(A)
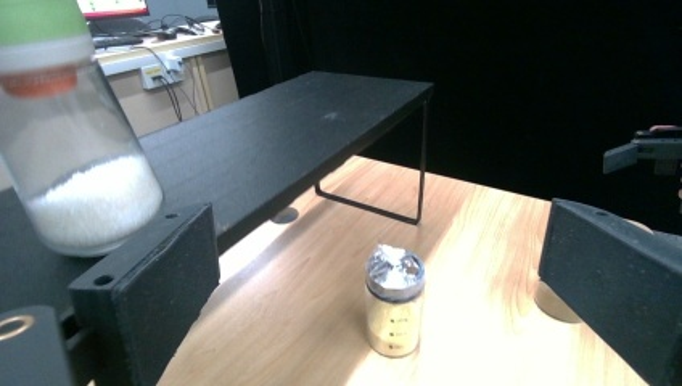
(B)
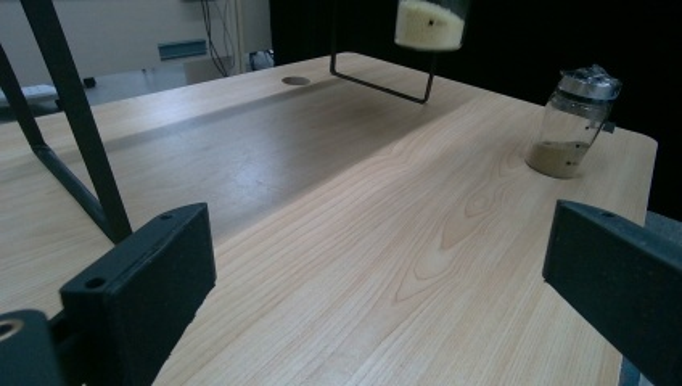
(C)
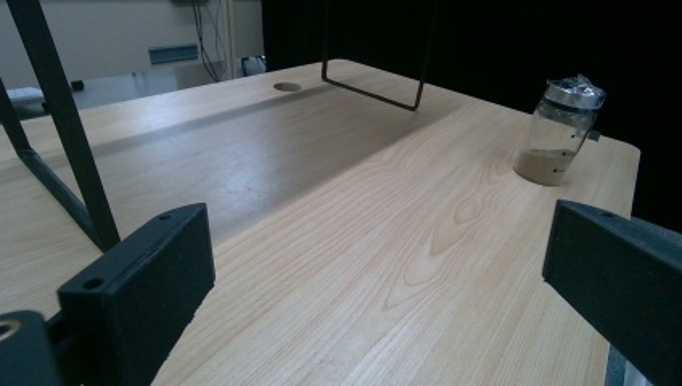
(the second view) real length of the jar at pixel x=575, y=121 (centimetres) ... 13.4
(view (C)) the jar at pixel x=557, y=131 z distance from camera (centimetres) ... 41.2
